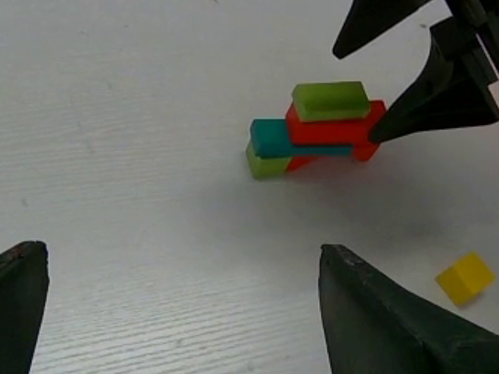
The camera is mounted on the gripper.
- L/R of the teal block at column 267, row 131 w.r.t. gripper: right
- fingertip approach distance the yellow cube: 0.14 m
